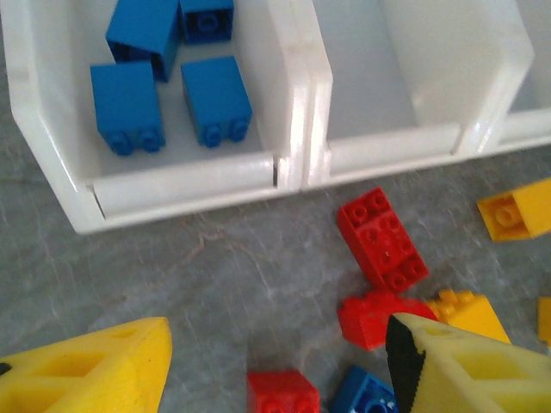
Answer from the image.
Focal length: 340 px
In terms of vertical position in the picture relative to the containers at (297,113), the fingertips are further down.
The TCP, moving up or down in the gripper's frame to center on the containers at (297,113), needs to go 0.04 m up.
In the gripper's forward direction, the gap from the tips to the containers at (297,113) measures 0.10 m.
